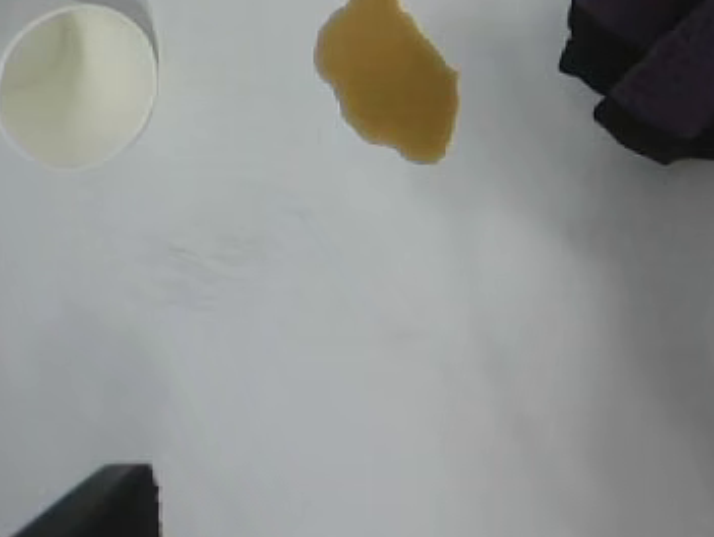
depth from camera for point 627,428
Approximately 31.6 cm

What's the as-the-crow-flies distance from point 269,198 to point 196,521?
Approximately 16.1 cm

Please compute the straight-line distance between point 285,444 and point 413,133.
Approximately 14.6 cm

